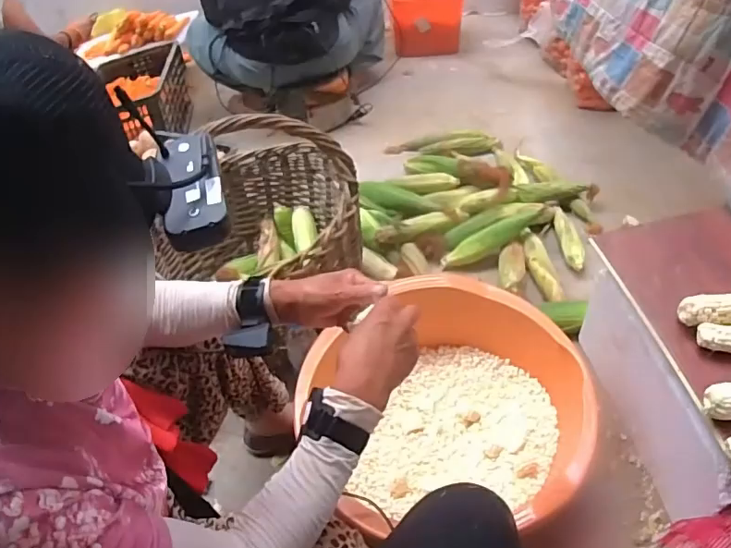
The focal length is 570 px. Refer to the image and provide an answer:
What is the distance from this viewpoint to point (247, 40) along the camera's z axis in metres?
1.660

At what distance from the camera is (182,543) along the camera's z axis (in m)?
0.396

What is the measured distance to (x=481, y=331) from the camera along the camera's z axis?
109.8 centimetres

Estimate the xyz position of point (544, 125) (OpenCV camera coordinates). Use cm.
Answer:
(59.3, -51.9, 181.6)

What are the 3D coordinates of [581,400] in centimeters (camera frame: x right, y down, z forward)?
(35.9, 20.6, 87.7)

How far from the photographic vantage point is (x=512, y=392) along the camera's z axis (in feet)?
3.383

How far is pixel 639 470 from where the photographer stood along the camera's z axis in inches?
36.75

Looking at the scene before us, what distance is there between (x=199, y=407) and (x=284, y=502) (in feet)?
1.135

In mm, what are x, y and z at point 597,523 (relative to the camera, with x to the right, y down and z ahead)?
(411, 438, 875)

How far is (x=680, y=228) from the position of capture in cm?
97.9

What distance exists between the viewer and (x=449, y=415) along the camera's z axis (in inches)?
40.15

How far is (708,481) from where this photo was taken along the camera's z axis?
0.723 meters

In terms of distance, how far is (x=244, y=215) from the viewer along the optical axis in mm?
1404

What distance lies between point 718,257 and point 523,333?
0.421 metres

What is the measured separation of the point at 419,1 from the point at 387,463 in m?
1.850

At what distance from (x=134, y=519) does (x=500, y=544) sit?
34.5cm
